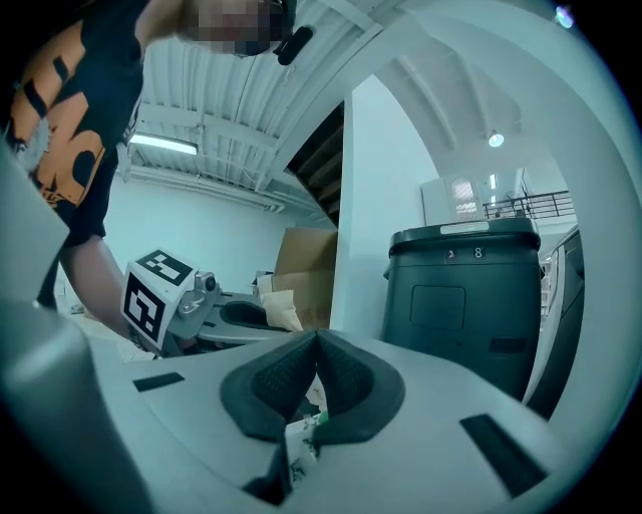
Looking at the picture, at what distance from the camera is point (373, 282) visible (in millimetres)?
749

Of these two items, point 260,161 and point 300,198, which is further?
point 300,198

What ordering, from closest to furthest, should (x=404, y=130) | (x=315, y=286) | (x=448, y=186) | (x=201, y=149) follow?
(x=315, y=286) < (x=448, y=186) < (x=404, y=130) < (x=201, y=149)

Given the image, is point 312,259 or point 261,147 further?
point 261,147

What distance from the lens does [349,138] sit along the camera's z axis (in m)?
0.813

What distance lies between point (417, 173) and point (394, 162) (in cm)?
59.0

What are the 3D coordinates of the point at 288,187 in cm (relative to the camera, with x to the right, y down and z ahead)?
(-58.4, -129.5, 275.2)

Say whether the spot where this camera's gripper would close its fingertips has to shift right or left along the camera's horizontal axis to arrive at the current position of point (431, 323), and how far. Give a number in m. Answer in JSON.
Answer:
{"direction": "right", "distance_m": 0.340}

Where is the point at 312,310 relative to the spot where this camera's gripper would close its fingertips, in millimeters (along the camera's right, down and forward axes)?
(-27, 262, 704)

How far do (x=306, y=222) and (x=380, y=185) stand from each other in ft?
9.846

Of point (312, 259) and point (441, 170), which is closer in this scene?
point (312, 259)

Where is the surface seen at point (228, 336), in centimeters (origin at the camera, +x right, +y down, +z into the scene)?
(-9.0, 8.2, 12.6)

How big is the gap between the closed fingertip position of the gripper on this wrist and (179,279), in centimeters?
14.9

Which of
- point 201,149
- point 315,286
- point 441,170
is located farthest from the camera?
point 441,170

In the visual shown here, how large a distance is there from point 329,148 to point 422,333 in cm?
200.8

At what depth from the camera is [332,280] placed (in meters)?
0.905

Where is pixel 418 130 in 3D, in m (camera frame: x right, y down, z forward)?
(2.739, -3.398, 2.974)

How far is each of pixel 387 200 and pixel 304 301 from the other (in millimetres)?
801

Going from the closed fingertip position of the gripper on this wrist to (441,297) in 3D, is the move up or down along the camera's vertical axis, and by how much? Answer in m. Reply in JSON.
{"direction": "down", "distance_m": 0.073}

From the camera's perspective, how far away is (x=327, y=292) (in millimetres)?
876

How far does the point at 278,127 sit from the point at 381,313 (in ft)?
7.402

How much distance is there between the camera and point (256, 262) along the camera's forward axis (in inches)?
120.44

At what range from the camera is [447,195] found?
1108 millimetres

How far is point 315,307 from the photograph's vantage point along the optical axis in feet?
2.692

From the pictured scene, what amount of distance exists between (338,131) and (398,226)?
1267 millimetres

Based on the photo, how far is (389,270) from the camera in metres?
0.559

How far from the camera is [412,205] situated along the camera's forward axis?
1144 mm
